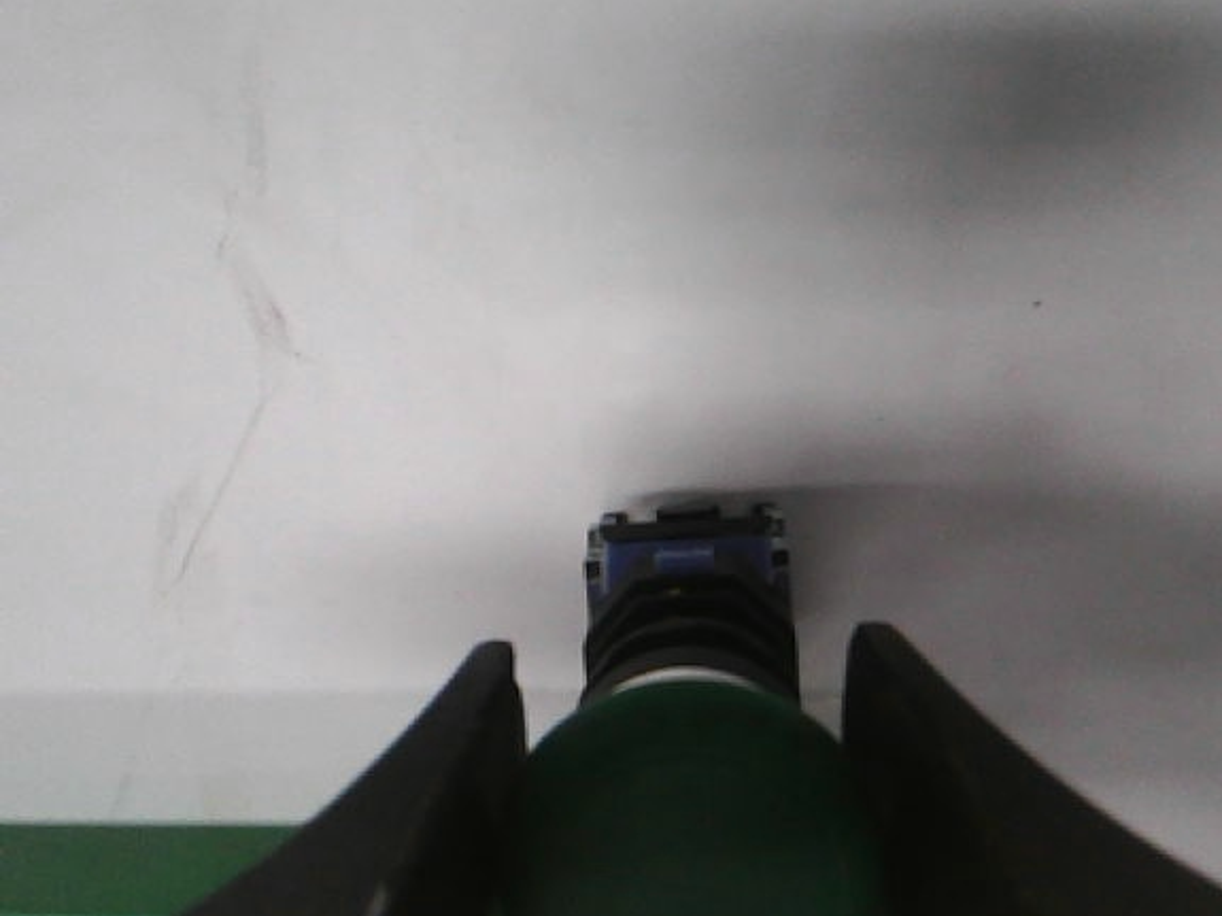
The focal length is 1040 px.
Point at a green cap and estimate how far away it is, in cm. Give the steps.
Position in the image: (691, 825)
Endpoints: (513, 822), (866, 822)
Size in the image = 866 − 513 = 353 px
Physical size ≈ 3.3 cm
Distance = focal length × physical size / size in the image = 1040 × 3.3 / 353 = 9.7 cm
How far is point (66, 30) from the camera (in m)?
0.164
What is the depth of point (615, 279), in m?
0.168
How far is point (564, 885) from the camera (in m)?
0.096
